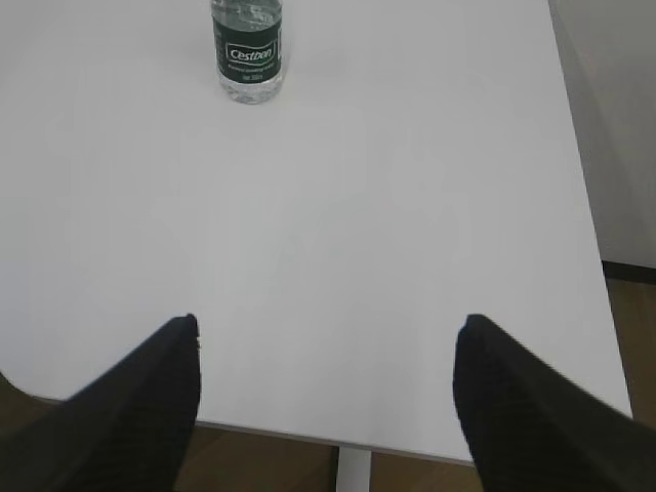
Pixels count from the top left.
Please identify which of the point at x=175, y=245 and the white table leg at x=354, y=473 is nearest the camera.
The point at x=175, y=245
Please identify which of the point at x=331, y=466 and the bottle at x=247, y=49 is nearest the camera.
The bottle at x=247, y=49
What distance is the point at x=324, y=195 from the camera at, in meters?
About 0.440 m
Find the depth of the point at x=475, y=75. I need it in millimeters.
About 536 mm
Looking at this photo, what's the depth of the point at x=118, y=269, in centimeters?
About 38.8 cm
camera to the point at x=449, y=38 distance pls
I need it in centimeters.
About 57.1 cm
